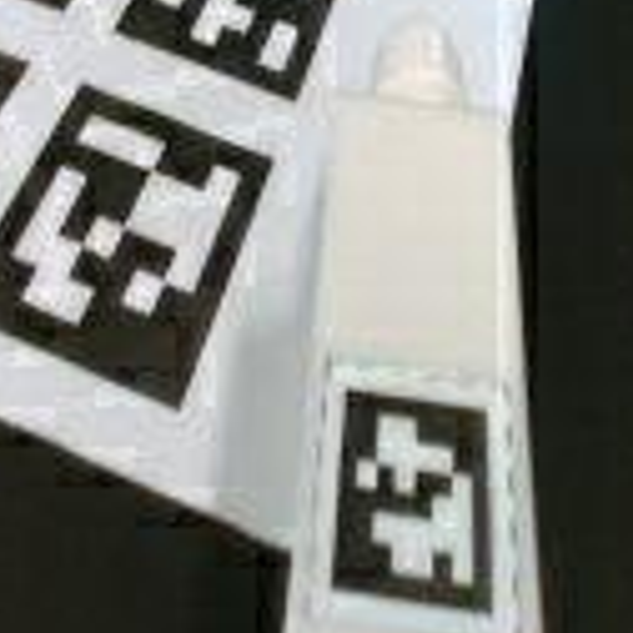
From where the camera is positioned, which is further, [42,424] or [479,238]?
[42,424]

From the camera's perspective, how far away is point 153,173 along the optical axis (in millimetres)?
179

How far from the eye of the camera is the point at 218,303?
16.1 cm

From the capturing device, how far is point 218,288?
0.163 metres

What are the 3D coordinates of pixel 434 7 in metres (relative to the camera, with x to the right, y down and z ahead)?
(0.032, -0.046, 0.213)

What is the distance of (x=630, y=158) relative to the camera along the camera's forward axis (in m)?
0.184

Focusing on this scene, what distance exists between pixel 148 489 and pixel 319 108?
0.245 ft

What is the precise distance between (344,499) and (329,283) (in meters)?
0.024

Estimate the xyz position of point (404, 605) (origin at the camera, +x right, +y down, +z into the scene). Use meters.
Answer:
(0.010, 0.019, 0.091)

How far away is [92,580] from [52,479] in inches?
0.61

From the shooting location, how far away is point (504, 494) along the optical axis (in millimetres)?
98

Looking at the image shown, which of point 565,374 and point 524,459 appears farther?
point 565,374

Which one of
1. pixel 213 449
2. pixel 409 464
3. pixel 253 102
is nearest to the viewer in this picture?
pixel 409 464

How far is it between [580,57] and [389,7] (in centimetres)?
5.0

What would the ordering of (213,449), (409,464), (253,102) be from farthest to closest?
(253,102), (213,449), (409,464)

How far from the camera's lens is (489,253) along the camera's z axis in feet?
0.391

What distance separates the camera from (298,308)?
160mm

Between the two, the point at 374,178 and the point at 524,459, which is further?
the point at 374,178

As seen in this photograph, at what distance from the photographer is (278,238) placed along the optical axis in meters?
0.170

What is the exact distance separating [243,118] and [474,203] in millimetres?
78

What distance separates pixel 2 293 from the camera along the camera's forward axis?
16.1 cm

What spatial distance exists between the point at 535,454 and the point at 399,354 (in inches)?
1.79

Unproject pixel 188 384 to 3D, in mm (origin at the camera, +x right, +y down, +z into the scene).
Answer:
(-24, 7, 151)
